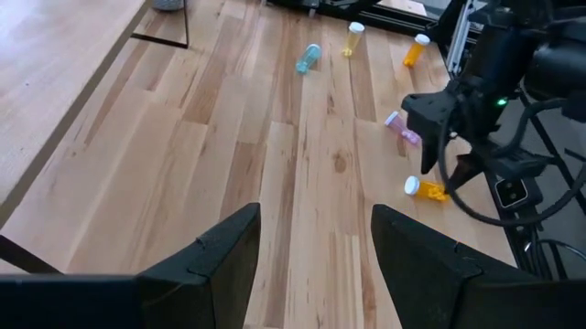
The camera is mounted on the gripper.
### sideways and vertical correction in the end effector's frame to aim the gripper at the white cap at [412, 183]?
158 millimetres to the right, 112 millimetres down

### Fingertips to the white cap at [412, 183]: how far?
Approx. 353 millimetres

